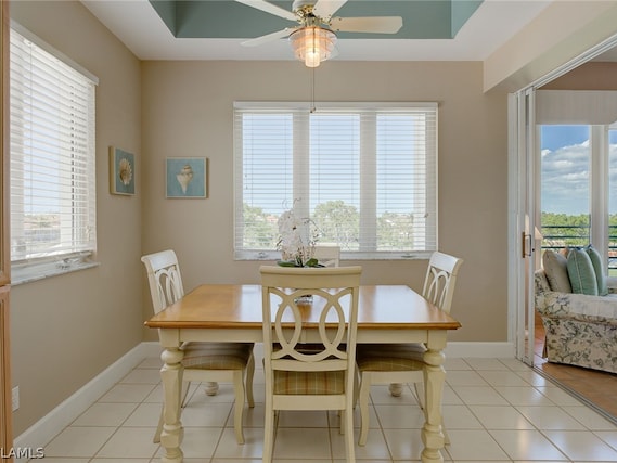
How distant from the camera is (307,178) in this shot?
12.1 ft

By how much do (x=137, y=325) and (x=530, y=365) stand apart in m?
3.34

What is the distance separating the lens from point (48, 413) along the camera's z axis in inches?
91.4

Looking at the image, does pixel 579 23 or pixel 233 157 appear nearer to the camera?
pixel 579 23

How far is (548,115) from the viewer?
168 inches

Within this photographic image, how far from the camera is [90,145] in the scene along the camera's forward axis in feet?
9.13

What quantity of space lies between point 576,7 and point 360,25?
1343 millimetres

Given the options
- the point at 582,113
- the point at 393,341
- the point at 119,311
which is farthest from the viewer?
the point at 582,113

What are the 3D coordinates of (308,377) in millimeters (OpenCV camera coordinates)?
(0, 693, 1953)

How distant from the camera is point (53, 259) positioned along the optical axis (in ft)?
7.89

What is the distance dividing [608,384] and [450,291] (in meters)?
1.85

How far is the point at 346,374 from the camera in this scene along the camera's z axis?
1880mm

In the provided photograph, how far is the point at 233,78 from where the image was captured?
363 centimetres

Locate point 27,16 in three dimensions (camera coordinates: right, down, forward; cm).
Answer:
(-144, -110, 213)

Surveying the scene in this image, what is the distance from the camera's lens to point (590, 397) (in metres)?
2.80

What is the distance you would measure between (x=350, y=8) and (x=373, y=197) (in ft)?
5.11

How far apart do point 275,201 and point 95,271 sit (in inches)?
60.7

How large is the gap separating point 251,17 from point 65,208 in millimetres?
1999

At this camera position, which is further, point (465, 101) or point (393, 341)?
point (465, 101)

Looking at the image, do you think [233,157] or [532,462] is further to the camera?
[233,157]

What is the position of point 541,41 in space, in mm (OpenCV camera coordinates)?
(1567, -1275, 2749)

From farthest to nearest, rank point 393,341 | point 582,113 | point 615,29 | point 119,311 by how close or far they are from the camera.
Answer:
point 582,113 > point 119,311 > point 615,29 > point 393,341

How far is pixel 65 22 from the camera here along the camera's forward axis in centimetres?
247
